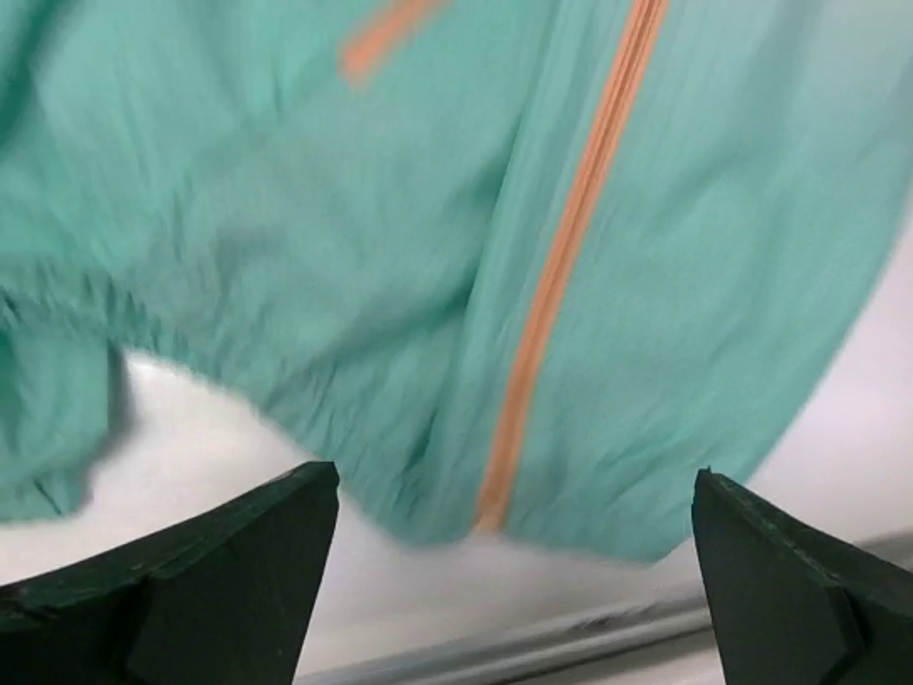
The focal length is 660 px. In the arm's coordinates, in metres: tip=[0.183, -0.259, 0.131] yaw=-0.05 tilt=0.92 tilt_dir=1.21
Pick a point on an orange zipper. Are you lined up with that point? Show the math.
Orange zipper: at (643, 24)
Going straight down, the gripper lands at: (410, 444)
Offset right in the picture ≈ 0.082 m
Offset up in the picture ≈ 0.163 m
Picture right, in the arm's axes = (cos(yaw), sin(yaw)) = (cos(-0.05), sin(-0.05)) = (0.999, -0.050)
Picture up, in the arm's axes = (-sin(yaw), cos(yaw)) = (0.050, 0.999)
Move = offset right · picture right + offset up · picture up = 0.082 · (0.999, -0.050) + 0.163 · (0.050, 0.999) = (0.090, 0.159) m
Goal = tip + move = (0.183, -0.259) + (0.090, 0.159) = (0.273, -0.100) m
Length of the move = √(0.090² + 0.159²) = 0.183 m
Lined up (within 0.02 m)? 0.183 ≥ 0.02, so no
